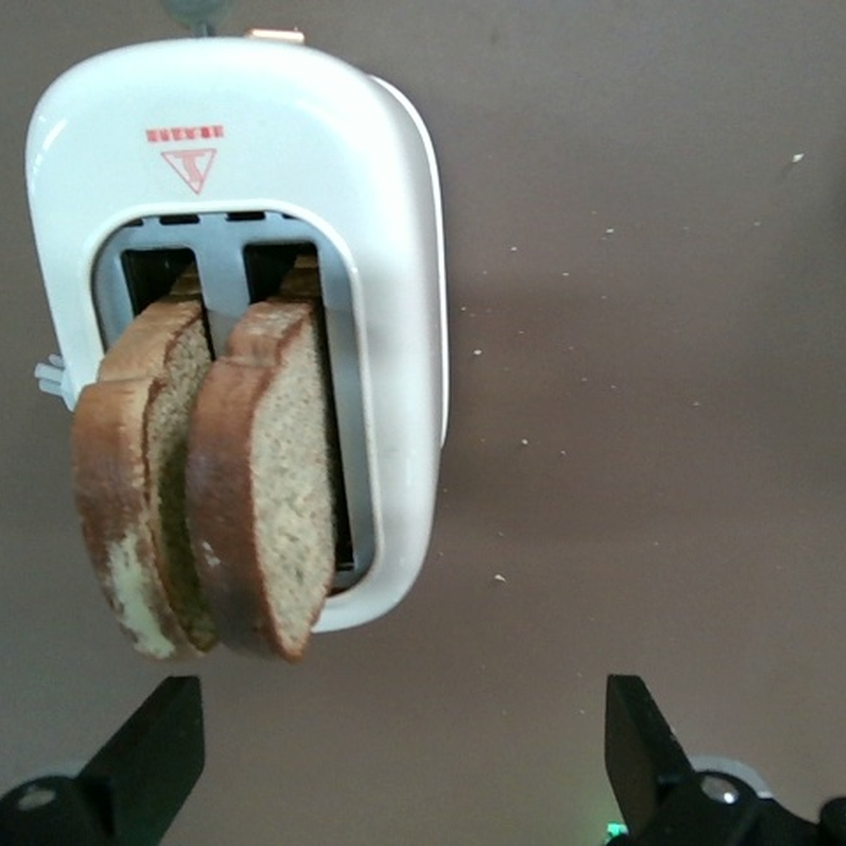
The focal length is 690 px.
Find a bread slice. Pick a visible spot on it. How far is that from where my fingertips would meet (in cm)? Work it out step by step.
Where the fingertips would meet: at (407, 688), depth: about 16.4 cm
Bread slice: at (133, 415), depth: about 18.3 cm
Forward = object depth - fingertip depth = 18.3 - 16.4 = 1.9 cm
Right of the fingertips: about -7.5 cm
Down from the fingertips: about -6.6 cm
Total distance = sqrt(forward^2 + right^2 + down^2) = sqrt(1.9^2 + (-7.5)^2 + (-6.6)^2) = 10.2 cm
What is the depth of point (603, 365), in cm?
40.4
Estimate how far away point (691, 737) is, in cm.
51.6
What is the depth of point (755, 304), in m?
0.389
